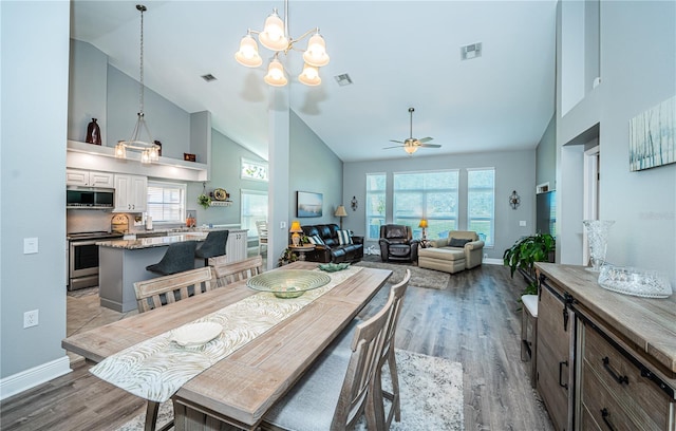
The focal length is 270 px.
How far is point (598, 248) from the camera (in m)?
1.604
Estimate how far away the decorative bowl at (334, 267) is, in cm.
234.0
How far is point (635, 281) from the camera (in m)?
1.177
